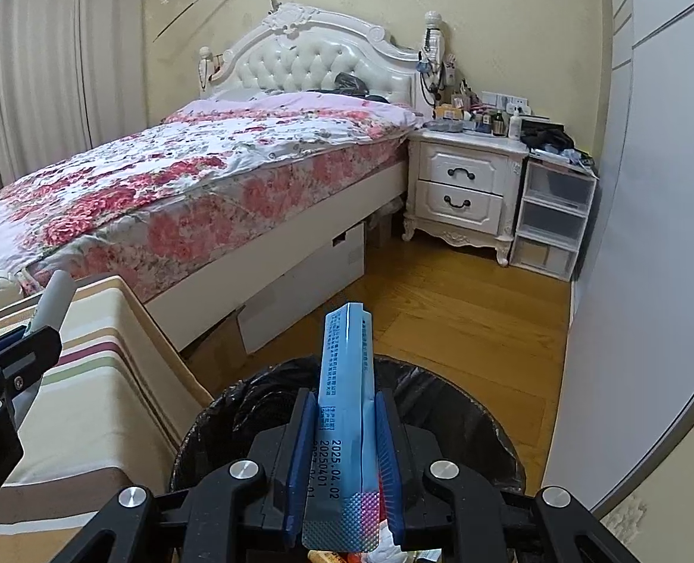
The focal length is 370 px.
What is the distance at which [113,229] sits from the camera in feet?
1.963

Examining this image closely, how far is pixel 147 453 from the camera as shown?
215 mm

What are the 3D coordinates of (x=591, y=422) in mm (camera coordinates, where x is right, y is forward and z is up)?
(468, 546, -259)

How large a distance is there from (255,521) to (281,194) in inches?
39.15

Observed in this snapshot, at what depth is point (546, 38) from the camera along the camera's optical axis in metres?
1.344

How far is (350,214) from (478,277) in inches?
24.79

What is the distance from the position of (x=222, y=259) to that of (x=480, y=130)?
1.374 m

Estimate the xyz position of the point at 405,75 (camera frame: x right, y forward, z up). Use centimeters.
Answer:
(31.5, 177.3, 113.6)

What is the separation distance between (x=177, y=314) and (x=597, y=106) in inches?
78.34

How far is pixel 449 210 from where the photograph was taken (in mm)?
1625

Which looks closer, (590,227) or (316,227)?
(316,227)

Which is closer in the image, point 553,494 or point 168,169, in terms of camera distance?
point 553,494

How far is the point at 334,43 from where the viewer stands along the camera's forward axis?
1853mm

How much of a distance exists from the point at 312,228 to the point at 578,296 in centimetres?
110.0

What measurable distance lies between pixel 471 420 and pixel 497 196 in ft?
4.620

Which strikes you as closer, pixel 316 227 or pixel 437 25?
pixel 316 227

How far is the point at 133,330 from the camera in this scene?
12.74 inches

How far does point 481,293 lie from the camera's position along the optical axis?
4.696 feet

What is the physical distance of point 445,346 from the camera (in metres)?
1.180

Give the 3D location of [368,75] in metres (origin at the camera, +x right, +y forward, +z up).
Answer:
(0.122, 1.848, 1.176)

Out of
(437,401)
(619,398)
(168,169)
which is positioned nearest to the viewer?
(437,401)

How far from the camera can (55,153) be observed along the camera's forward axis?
202.9cm

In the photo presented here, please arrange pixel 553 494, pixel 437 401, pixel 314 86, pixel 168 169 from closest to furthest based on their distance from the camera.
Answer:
pixel 553 494, pixel 437 401, pixel 168 169, pixel 314 86
